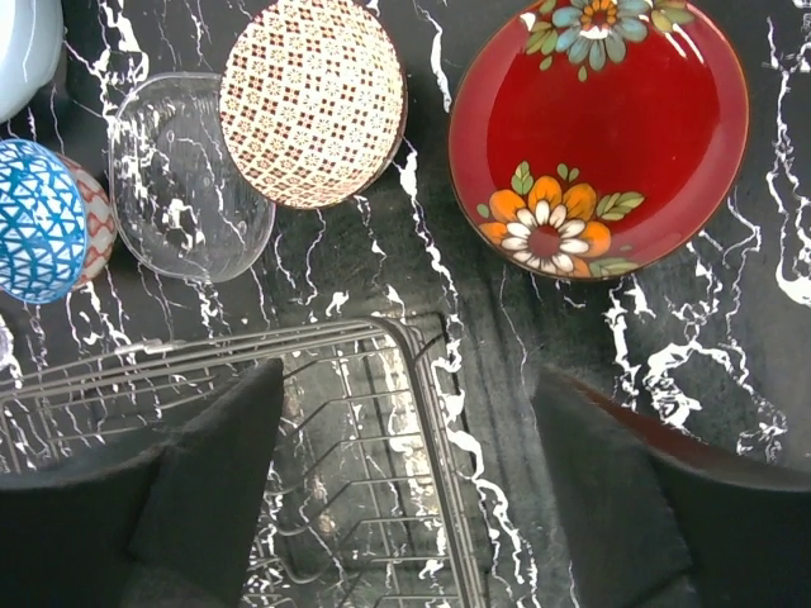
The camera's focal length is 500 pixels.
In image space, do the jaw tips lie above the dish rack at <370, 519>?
Yes.
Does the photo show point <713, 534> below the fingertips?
Yes.
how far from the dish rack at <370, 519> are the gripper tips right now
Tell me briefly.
Estimated at 0.270 m.
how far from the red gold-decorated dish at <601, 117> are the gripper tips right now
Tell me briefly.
Estimated at 0.213 m.
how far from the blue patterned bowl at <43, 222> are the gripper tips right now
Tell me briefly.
Estimated at 0.338 m.
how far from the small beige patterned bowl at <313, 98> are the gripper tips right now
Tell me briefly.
Estimated at 0.229 m.
